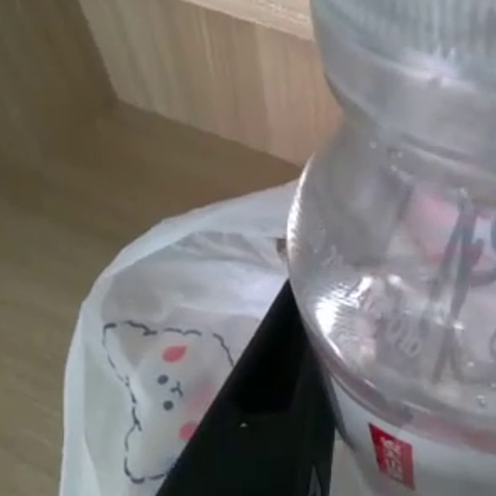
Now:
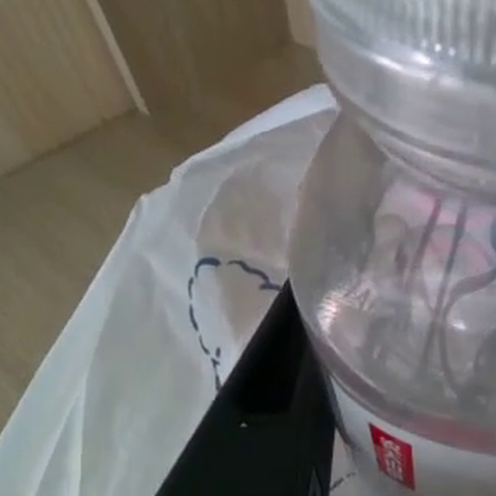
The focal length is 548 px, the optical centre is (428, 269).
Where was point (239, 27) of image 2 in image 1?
[66, 96]
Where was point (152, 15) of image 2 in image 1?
out of view
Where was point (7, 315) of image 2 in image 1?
out of view
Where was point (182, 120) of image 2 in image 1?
[31, 187]
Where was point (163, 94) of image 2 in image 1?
[6, 162]
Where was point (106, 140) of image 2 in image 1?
out of view
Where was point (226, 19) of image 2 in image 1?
[53, 91]
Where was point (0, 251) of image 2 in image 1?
out of view
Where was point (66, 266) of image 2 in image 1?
out of view
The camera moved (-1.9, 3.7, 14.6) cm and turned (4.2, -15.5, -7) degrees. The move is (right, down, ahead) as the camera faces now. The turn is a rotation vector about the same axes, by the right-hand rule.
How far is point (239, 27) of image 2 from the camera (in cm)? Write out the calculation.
Match in image 1: (66, 96)
Lens distortion: small
Corrected for the turn = (66, 96) rotated by (-4.2, 15.5, 7) degrees = (272, 128)
Parallax in y = 128 - 27 = 101 px
Pixels from centre = 128 - 269 = -141 px
Depth = (focal length * move down - pixels from centre * move ahead) / parallax = (548 * 3.7 - (-141) * 14.6) / 101 = (2027.6 - (-2058.6)) / 101 = 4086.2 / 101 = 40.5 cm
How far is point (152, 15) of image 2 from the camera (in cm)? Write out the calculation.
Match in image 1: out of view, so can't triangulate
Depth: about 36.6 cm
